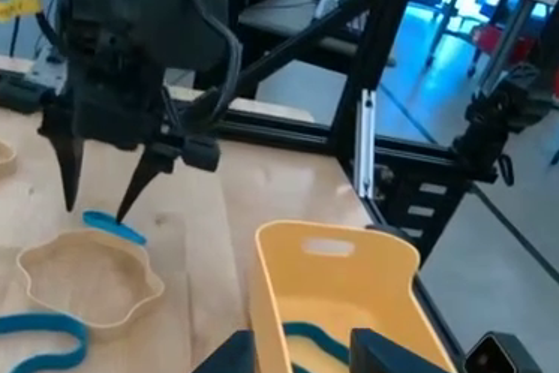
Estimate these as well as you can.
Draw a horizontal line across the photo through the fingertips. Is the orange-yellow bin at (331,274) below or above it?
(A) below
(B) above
B
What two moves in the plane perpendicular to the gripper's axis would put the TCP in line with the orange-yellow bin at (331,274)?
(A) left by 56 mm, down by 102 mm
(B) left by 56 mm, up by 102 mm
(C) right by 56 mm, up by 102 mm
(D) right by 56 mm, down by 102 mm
D
